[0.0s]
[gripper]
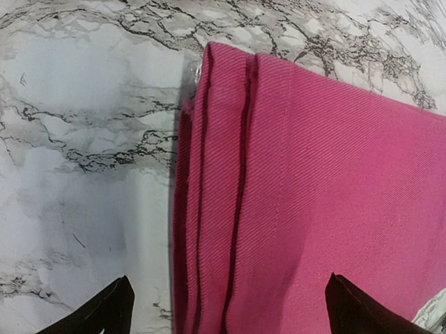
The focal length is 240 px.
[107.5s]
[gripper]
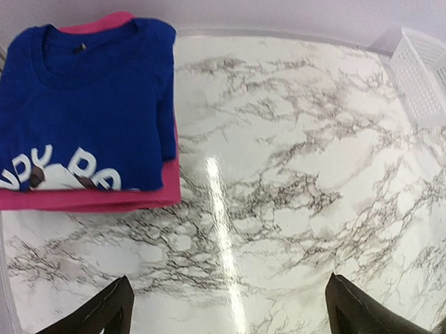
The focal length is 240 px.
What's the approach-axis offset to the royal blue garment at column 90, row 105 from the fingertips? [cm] 15.5 cm
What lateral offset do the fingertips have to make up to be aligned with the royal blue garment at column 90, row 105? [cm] 14.3 cm left
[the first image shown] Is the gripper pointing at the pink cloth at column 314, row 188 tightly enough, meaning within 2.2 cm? no
